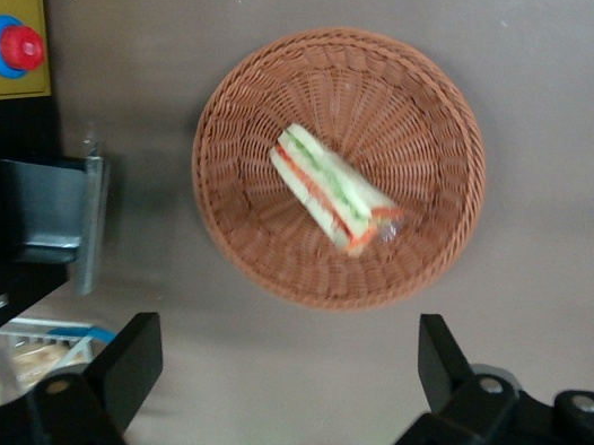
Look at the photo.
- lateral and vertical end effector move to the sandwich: Right 1.8 centimetres, then up 0.2 centimetres
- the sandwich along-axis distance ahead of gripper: 24.0 centimetres
